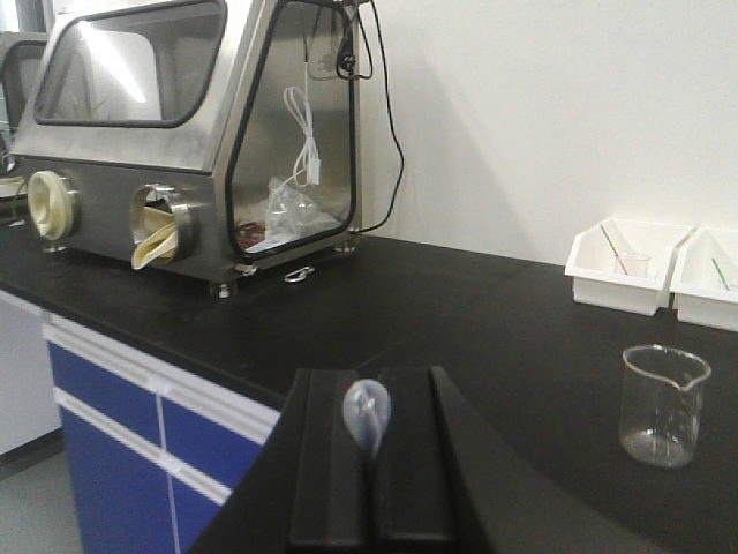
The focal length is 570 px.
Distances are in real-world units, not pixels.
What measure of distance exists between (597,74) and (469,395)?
0.714 metres

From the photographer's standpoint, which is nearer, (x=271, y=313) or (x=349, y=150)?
(x=271, y=313)

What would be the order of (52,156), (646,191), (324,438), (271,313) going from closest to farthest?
(324,438), (271,313), (646,191), (52,156)

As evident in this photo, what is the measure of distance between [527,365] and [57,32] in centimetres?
124.4

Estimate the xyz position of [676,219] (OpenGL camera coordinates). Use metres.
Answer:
(0.566, 0.074, -1.048)

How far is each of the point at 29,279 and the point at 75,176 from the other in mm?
231

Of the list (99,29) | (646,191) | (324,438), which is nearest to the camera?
(324,438)

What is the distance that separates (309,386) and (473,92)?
1.204 meters

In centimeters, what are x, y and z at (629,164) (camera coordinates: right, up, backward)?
(49.2, 18.1, -107.4)

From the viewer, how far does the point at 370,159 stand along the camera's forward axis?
1429mm

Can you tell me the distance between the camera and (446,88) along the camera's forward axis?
1.264 meters

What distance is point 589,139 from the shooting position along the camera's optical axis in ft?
3.627

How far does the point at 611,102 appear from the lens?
1.067m

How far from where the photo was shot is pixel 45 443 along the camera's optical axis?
5.971ft

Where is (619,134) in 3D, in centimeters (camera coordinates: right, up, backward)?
(47.3, 23.7, -107.2)

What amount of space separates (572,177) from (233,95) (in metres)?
0.672

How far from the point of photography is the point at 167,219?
1.050m

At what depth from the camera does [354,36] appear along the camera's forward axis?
1.201m

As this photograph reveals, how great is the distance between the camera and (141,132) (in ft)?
3.385

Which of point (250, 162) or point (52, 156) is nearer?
point (250, 162)

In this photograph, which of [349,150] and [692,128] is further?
[349,150]

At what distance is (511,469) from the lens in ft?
0.277
